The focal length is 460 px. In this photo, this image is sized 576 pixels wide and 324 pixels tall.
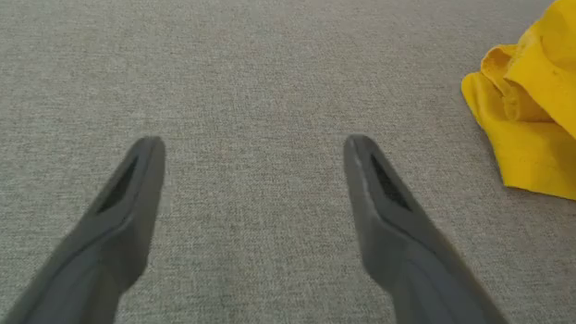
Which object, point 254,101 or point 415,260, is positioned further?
point 254,101

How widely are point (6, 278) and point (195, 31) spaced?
0.183 metres

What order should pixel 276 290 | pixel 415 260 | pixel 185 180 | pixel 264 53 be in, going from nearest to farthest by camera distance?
pixel 415 260 < pixel 276 290 < pixel 185 180 < pixel 264 53

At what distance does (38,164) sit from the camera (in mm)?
199

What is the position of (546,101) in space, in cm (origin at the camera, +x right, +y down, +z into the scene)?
(11.4, -2.7, 20.4)

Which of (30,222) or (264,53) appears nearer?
(30,222)

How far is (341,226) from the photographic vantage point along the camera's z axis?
7.91 inches

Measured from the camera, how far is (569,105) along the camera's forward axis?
0.202 metres

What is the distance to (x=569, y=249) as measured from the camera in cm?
21.4

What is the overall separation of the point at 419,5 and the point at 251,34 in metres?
0.167

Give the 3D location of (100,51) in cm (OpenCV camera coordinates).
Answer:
(-11.2, -6.5, 26.1)

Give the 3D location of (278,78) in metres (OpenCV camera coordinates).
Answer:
(-0.006, -0.049, 0.264)

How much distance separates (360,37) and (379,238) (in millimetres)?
256

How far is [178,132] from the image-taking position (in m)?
0.222

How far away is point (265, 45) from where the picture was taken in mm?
287

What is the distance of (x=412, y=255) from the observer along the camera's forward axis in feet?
0.247

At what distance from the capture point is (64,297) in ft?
0.226

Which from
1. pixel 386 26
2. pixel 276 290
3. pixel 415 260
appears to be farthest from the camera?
pixel 386 26

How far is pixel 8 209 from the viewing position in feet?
0.598

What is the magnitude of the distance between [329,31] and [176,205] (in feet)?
0.594

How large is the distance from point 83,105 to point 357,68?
160 mm

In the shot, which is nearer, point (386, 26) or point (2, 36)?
point (2, 36)

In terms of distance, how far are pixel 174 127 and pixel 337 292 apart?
0.351 feet
